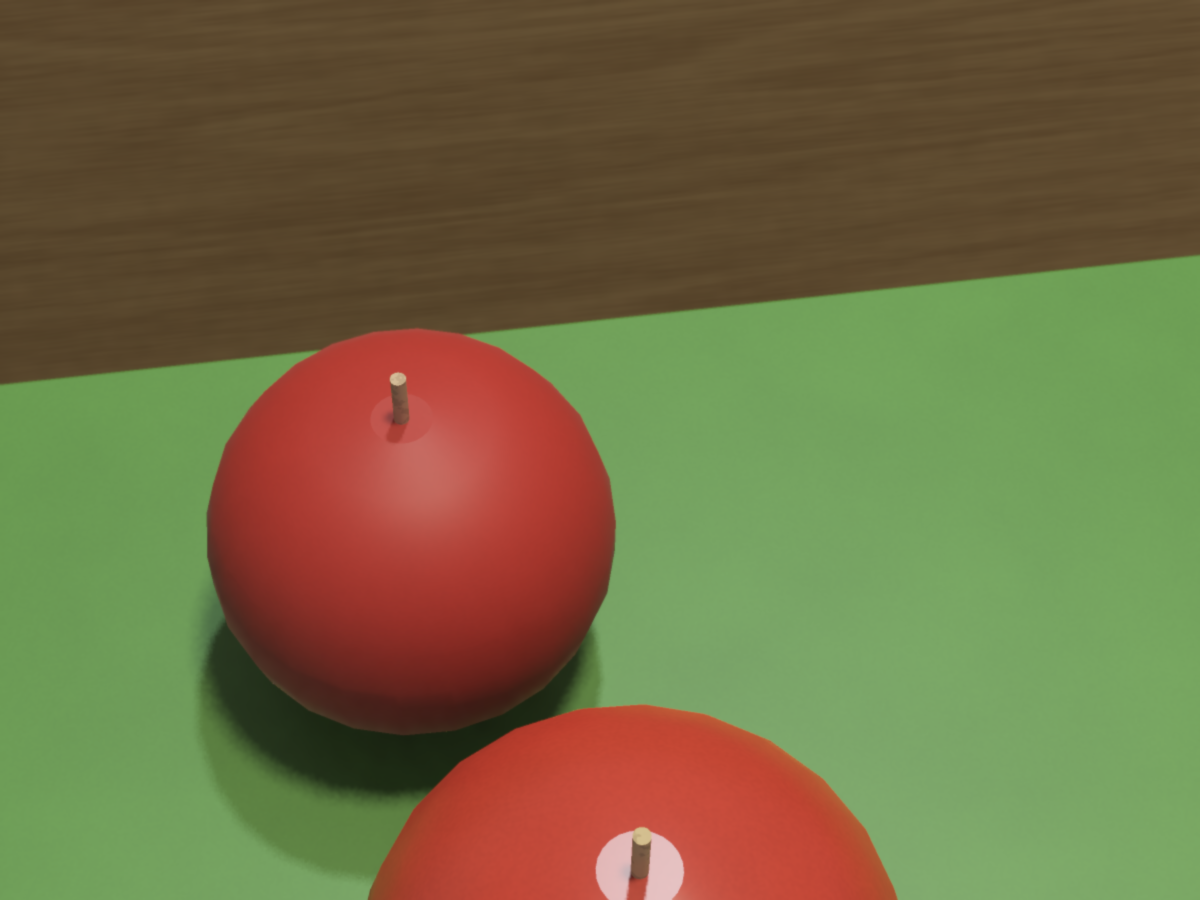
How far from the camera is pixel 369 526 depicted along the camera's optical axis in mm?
343

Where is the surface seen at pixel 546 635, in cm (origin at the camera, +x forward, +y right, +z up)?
(35.6, -0.9, -3.0)

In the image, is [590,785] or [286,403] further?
[286,403]

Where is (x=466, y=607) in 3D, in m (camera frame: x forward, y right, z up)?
(0.345, -0.021, -0.025)

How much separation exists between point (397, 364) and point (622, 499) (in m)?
0.075

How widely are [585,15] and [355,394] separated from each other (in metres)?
0.334

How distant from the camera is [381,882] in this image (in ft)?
1.029

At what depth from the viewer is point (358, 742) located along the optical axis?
388mm

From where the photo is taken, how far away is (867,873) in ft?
1.009

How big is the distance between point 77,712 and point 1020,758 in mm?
167

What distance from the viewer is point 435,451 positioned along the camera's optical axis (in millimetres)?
347

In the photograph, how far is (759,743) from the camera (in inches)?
12.52

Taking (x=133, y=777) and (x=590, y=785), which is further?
(x=133, y=777)

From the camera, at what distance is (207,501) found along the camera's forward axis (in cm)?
41.8

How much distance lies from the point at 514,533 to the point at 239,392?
0.106 m

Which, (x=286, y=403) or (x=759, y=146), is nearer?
(x=286, y=403)

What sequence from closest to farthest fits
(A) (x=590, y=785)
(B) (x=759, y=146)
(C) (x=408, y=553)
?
(A) (x=590, y=785) → (C) (x=408, y=553) → (B) (x=759, y=146)

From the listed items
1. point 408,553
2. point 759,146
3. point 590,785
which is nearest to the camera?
point 590,785

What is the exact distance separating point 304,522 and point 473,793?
2.33 inches

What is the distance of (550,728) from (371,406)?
6.5 cm

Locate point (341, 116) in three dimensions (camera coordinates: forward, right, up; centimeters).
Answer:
(68.1, -8.0, 10.3)

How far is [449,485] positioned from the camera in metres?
0.345

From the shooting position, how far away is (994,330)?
1.461 feet
